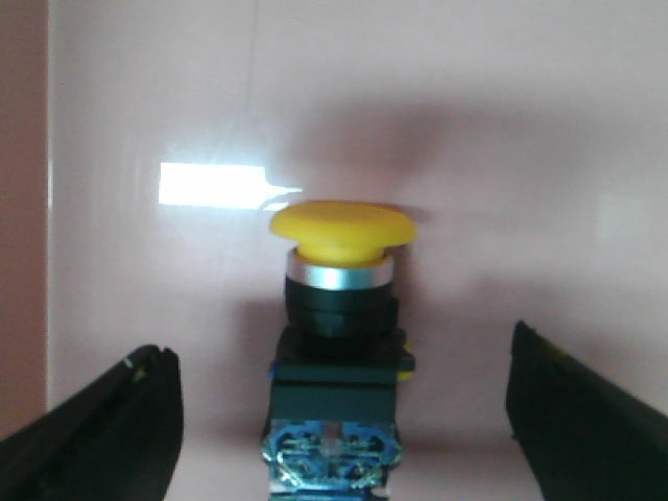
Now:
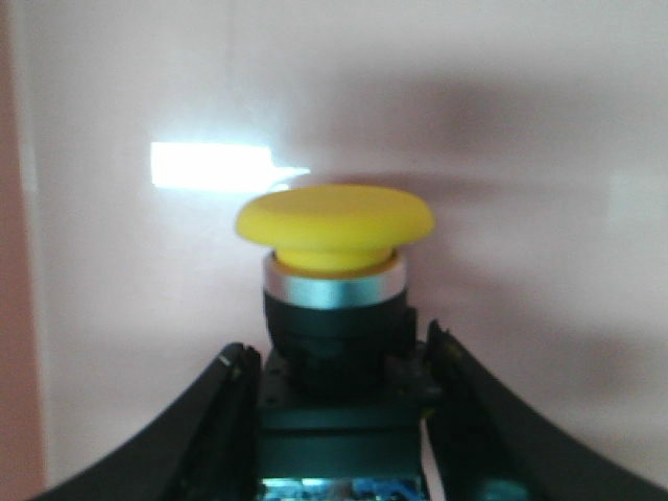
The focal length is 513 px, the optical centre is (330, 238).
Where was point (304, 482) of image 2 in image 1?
moved
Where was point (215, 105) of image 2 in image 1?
[232, 128]
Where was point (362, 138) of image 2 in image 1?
[368, 160]
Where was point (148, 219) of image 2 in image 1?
[165, 233]
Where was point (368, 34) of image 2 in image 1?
[375, 66]
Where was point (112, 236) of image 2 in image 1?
[129, 248]
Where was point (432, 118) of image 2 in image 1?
[433, 143]
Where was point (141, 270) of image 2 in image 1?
[156, 281]
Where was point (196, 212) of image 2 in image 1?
[211, 226]
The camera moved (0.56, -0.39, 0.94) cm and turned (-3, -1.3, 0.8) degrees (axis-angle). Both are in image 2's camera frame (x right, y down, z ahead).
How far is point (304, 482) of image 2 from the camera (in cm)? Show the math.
Match in image 1: it moved, so can't triangulate
Estimated depth ≈ 9.6 cm
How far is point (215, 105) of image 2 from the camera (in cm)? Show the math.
Match in image 1: (232, 128)
Lens distortion: small
With the camera's turn undone = (232, 128) rotated by (3, 1.3, -0.8) degrees = (241, 101)
Parallax in x = 241 - 215 = 26 px
Pixels from centre = 241 - 330 = -89 px
Depth = (focal length × move right - pixels from centre × move ahead) / parallax = (513 × 0.56 - (-89) × 0.94) / 26 = (287.28 - (-83.66)) / 26 = 370.94 / 26 = 14.3 cm
